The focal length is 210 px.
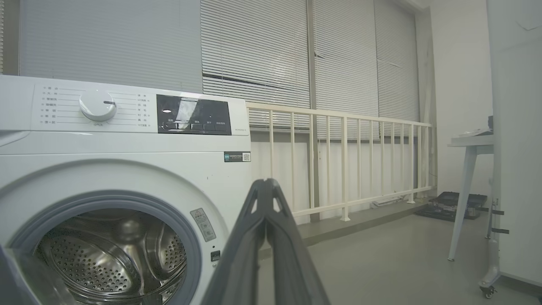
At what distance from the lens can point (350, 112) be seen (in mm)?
1882

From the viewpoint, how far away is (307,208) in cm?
164.7

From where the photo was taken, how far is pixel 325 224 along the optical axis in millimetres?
1748

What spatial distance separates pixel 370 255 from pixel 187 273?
1.279 metres

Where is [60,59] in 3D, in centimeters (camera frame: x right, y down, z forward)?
(-101.5, -43.5, 97.9)

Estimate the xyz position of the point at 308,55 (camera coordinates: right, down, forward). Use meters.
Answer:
(0.312, -0.734, 1.661)

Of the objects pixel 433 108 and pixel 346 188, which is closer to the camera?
pixel 346 188

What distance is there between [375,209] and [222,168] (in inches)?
75.08

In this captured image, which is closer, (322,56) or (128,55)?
(128,55)

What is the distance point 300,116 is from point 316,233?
35.57 inches

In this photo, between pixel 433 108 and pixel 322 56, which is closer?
pixel 322 56

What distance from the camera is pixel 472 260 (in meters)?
1.162

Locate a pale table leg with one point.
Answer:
(461, 203)

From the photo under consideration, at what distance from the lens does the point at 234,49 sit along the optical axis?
4.529 feet

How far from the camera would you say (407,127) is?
2097mm

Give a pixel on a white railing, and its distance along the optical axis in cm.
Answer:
[338, 123], 169.3 cm

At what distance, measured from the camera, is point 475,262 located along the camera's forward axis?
3.753ft

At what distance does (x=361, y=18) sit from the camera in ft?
6.462

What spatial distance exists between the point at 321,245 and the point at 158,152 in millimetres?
1453
